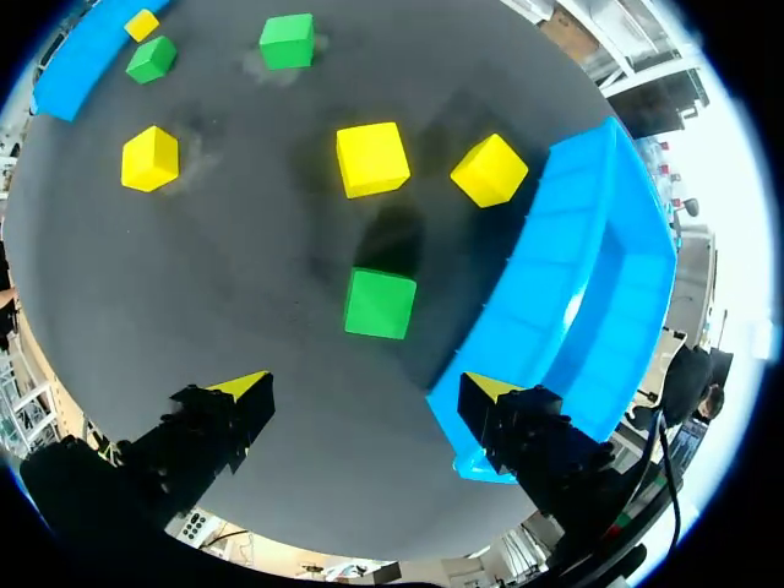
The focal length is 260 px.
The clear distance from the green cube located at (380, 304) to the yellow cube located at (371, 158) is 3.5 cm.
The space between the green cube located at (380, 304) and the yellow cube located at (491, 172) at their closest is 6.3 cm.
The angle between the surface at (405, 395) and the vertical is 90 deg.
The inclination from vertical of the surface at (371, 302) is 89 deg.
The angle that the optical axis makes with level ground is 76 deg.
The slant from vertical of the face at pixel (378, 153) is 88 deg.
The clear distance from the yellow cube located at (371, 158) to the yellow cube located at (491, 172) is 3.3 cm.
